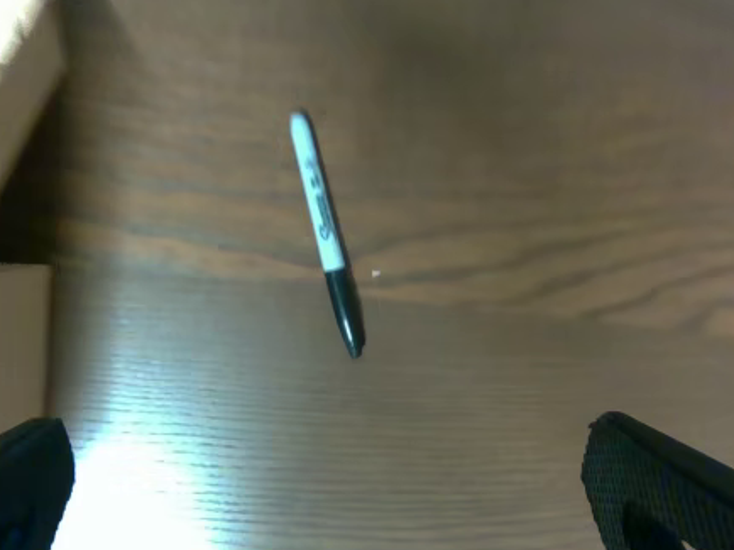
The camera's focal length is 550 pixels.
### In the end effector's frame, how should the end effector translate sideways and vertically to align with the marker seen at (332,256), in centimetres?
Right 0.5 centimetres, down 5.7 centimetres

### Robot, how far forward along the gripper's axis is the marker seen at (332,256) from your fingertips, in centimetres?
Around 20.8 centimetres

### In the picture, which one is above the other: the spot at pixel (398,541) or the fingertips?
The fingertips

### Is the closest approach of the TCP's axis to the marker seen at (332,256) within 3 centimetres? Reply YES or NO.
NO

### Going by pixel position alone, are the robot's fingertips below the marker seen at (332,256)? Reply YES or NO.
YES

